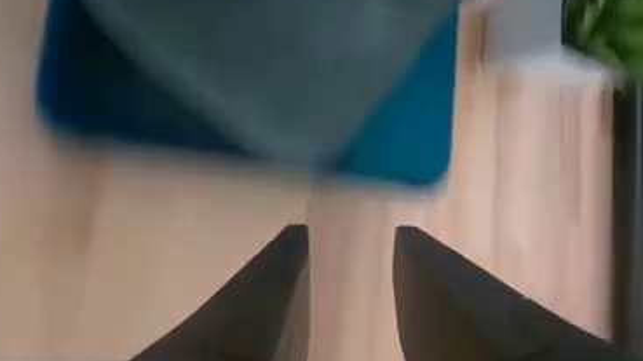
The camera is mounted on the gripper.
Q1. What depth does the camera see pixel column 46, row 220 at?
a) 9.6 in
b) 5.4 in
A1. a) 9.6 in

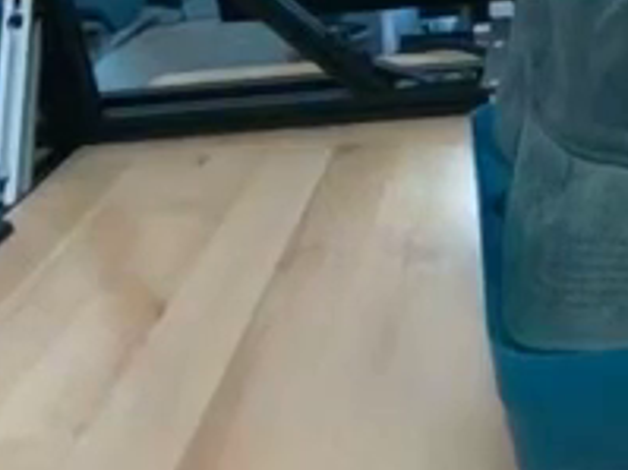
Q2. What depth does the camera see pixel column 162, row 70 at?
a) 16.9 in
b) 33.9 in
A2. b) 33.9 in

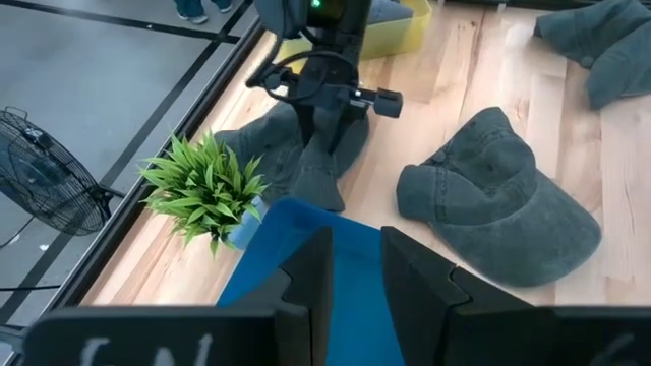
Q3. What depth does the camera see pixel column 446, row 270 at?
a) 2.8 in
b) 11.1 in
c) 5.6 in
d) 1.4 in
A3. a) 2.8 in

